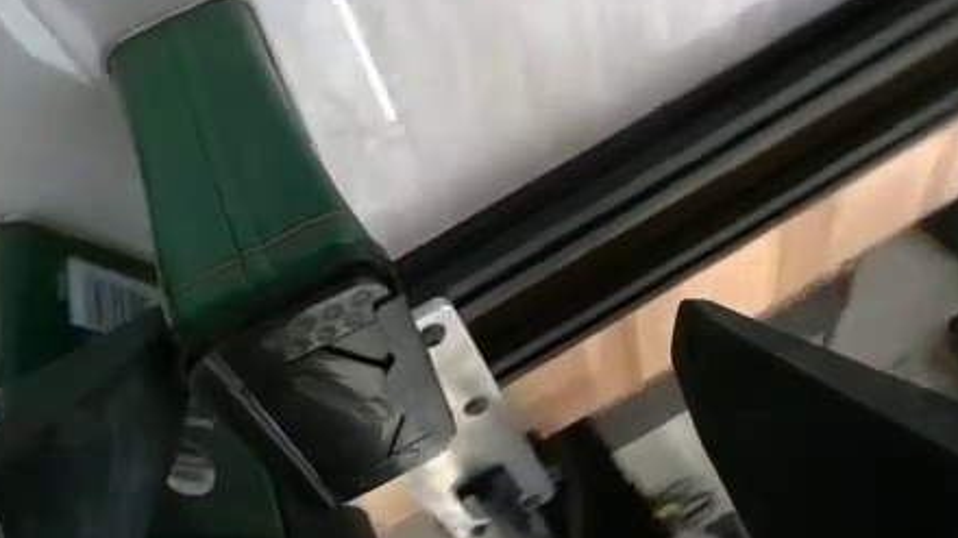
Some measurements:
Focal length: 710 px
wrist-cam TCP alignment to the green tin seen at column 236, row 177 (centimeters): left by 3.2 / up by 2.5
